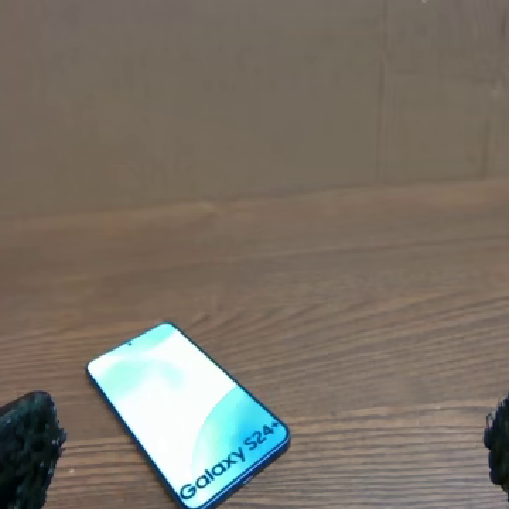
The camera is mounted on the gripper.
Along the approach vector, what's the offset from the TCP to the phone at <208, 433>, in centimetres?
13.6 centimetres
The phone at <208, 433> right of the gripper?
Nope
